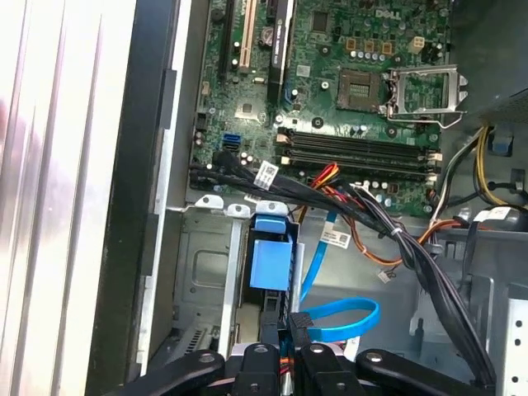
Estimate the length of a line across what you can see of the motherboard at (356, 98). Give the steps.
Real size ~ 23.6 cm
Edges: (202, 78), (443, 110)
Size in the image = sqrt((443 - 202)**2 + (110 - 78)**2) = 243 px
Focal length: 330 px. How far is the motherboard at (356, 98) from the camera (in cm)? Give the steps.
Depth = focal length * real size / size in the image = 330 * 23.6 / 243 = 32.0 cm
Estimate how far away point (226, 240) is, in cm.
33.4
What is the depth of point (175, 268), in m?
0.321
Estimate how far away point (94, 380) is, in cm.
15.9
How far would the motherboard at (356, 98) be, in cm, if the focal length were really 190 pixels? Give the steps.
Depth = focal length * real size / size in the image = 190 * 23.6 / 243 = 18.5 cm
